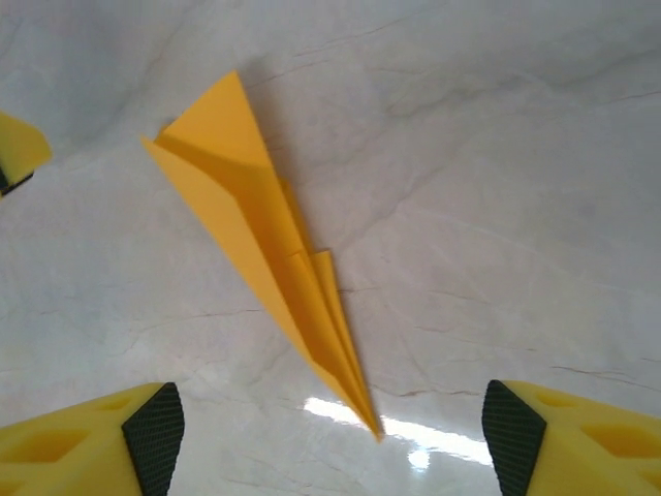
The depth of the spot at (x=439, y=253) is 17.2 cm.
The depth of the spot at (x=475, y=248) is 16.5 cm.
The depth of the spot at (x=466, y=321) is 16.8 cm.
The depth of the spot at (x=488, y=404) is 9.3 cm.
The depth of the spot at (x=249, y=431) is 23.0 cm.
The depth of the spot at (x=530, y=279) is 15.5 cm.
